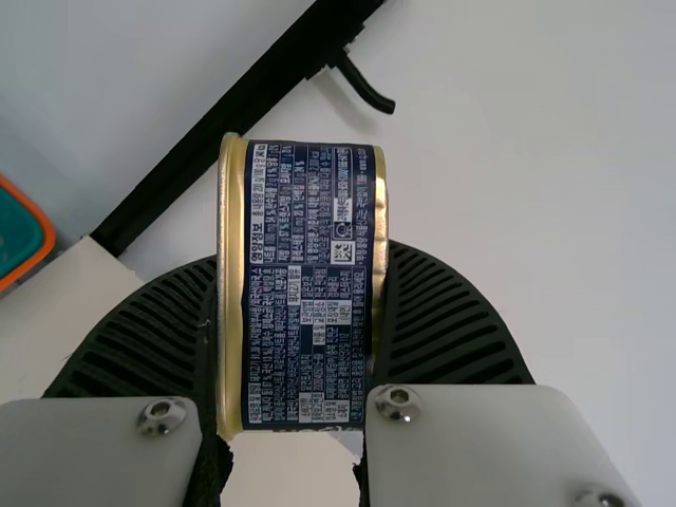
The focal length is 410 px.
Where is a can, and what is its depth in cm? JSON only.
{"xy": [303, 205], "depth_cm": 11.0}
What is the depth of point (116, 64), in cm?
44.2
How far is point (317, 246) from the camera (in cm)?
11.0
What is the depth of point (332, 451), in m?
0.609
